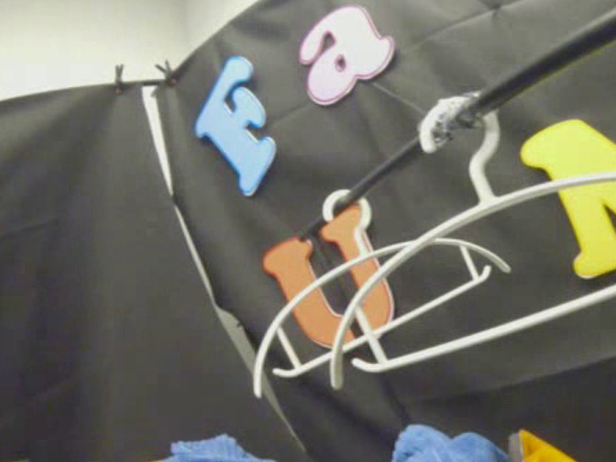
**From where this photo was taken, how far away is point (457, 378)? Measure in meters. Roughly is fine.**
Looks like 0.85 meters.

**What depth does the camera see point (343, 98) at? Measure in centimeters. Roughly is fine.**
Its depth is about 92 centimeters.

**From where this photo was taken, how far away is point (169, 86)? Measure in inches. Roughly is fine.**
It's 49 inches away.

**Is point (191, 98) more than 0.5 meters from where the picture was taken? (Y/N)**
Y.

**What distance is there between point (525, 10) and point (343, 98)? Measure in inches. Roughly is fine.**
Roughly 17 inches in a straight line.

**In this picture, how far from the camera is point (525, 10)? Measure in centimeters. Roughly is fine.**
Looks like 68 centimeters.

